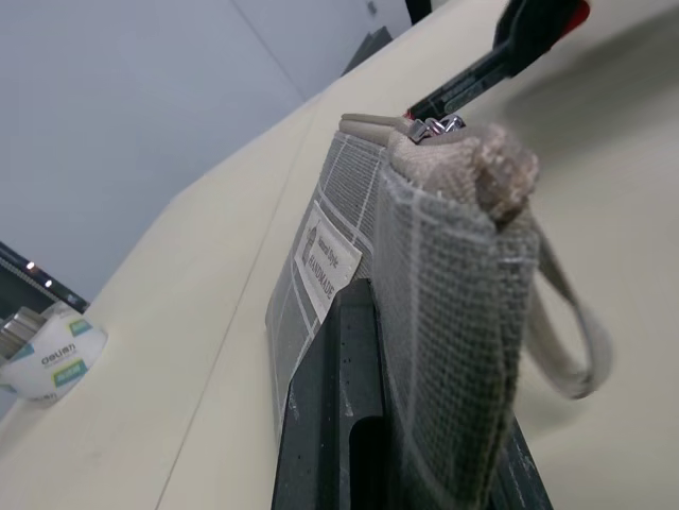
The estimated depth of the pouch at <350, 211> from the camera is 13 cm.
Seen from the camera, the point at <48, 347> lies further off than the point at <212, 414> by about 16 cm.
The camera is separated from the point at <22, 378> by 38 cm.
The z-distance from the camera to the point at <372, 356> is 6 cm.
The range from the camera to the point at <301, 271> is 16 cm.
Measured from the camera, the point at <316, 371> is 7 cm away.
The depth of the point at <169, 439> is 23 cm.
